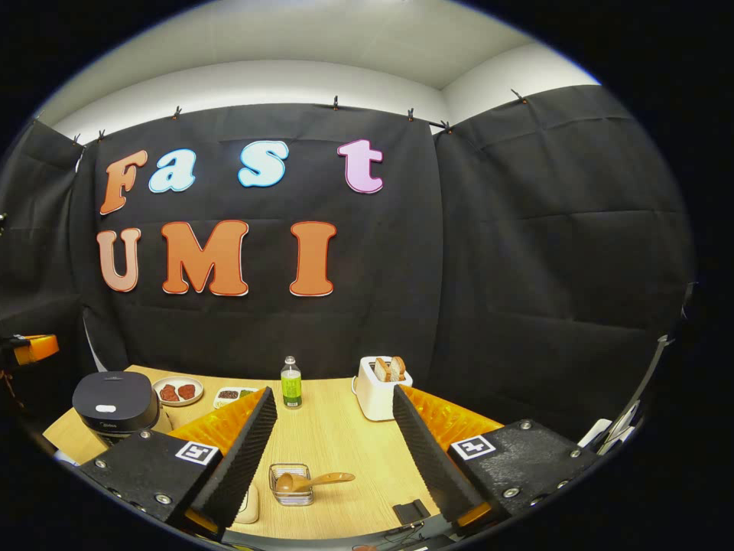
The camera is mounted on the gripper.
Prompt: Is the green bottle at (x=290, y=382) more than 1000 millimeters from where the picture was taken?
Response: nope

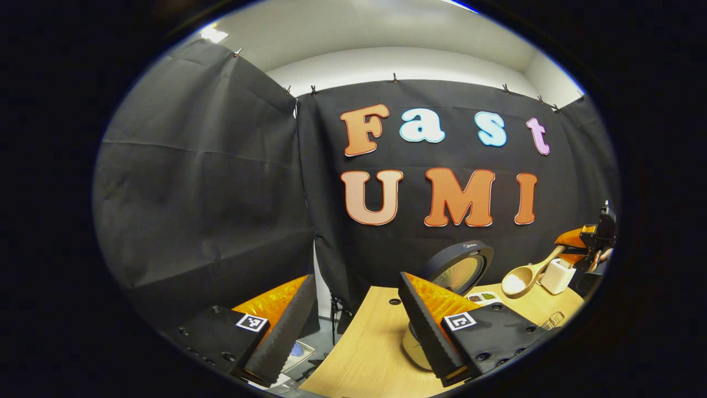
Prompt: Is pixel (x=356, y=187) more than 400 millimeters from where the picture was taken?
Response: yep

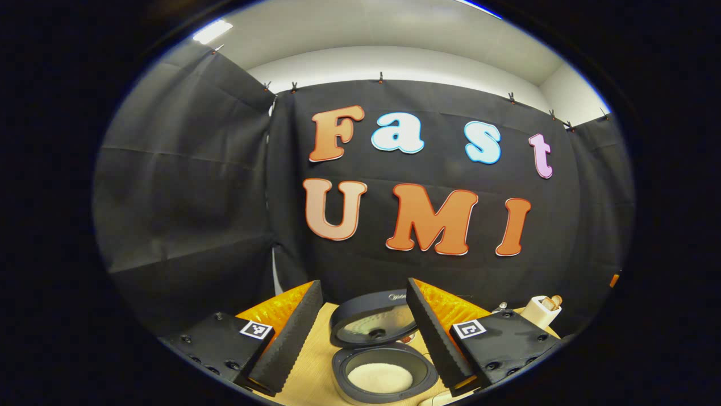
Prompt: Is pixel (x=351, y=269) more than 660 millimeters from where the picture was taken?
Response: yep

